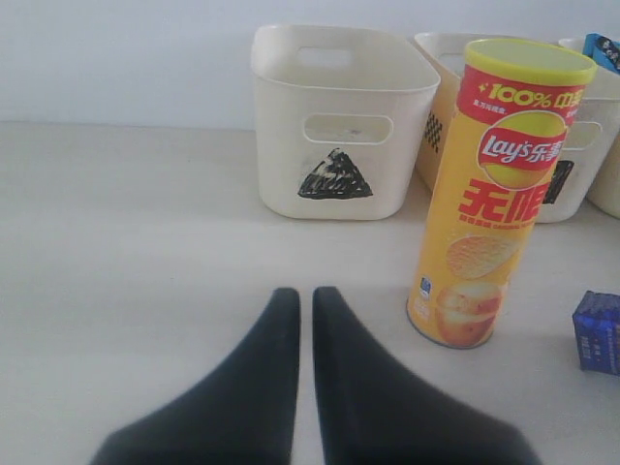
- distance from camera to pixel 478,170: 0.266 m
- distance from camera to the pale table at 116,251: 0.414 m
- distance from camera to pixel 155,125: 0.647 m
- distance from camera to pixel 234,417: 0.060 m
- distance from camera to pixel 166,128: 0.640 m
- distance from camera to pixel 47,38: 0.580 m
